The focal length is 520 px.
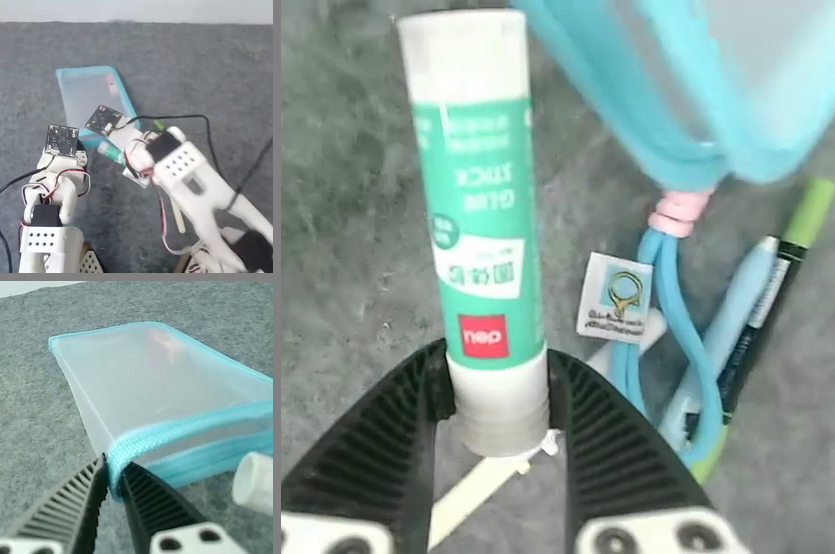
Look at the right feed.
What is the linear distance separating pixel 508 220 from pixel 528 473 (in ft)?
0.475

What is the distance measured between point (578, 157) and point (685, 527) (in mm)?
137

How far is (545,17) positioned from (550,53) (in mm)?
16

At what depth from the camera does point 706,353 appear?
0.676 ft

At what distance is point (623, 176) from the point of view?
0.192 m

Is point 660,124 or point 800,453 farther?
point 800,453

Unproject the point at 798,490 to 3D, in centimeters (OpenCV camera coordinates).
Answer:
(10.4, 9.3, 23.1)

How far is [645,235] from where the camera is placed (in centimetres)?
19.4

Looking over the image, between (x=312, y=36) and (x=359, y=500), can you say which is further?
(x=312, y=36)

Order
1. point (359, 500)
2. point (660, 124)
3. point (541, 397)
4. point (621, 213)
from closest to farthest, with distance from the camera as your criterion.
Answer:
point (359, 500) → point (541, 397) → point (660, 124) → point (621, 213)

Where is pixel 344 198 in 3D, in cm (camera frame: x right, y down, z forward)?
(-7.5, -2.8, 18.0)

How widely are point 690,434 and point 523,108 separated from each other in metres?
0.156

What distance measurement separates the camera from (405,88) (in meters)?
0.176

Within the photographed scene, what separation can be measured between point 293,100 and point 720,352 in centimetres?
17.8

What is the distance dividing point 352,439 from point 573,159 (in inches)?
5.02

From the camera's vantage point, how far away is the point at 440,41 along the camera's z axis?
0.086 metres

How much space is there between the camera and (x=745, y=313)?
0.659 feet

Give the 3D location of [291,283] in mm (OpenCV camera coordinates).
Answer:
(-96, 2, 184)

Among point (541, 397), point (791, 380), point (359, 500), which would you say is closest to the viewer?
point (359, 500)

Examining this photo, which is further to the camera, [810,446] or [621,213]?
[810,446]

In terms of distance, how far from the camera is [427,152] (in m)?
0.096

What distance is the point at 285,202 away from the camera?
178 mm

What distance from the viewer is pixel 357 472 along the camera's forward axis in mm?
84
